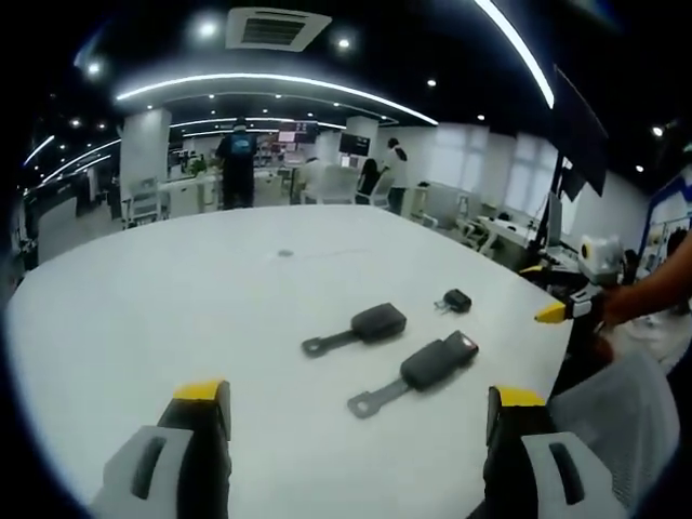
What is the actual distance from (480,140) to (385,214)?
452.5 centimetres

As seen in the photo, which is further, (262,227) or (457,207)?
(457,207)

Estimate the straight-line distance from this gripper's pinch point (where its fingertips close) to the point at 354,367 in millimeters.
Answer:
173

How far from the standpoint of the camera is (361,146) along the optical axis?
4.277 m

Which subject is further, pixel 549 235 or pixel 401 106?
pixel 401 106

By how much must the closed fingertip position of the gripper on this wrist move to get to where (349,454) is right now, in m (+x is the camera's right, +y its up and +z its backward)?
(-0.010, -0.111, -0.058)

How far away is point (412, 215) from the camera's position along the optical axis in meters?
3.951

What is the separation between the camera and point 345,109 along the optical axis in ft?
15.790

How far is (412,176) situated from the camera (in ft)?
18.098

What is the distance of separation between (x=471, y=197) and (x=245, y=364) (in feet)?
10.984

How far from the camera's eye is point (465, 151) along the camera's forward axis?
13.613 feet

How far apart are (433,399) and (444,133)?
5.924m

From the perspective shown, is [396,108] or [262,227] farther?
[396,108]

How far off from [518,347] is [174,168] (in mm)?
4582

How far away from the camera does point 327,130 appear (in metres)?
5.454

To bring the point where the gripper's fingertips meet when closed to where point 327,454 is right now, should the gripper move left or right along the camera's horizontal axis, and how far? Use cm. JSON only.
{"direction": "left", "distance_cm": 3.2}

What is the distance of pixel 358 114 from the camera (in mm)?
5119

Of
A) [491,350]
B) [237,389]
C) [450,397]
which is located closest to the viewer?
[237,389]

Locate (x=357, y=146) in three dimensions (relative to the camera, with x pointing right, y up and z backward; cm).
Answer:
(1.2, 278.0, -424.4)

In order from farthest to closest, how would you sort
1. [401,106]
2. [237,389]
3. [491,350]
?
[401,106] > [491,350] > [237,389]

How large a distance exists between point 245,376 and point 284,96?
5.697 metres

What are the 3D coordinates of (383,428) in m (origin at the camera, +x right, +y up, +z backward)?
(0.028, -0.159, -0.204)

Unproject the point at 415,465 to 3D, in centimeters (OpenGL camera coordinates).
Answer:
(5.8, -18.5, -16.5)

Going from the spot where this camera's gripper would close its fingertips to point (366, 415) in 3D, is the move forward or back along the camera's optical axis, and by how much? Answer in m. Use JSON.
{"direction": "forward", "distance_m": 0.101}

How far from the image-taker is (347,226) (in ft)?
2.808

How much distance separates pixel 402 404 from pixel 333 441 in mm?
92

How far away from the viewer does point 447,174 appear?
465.8 centimetres
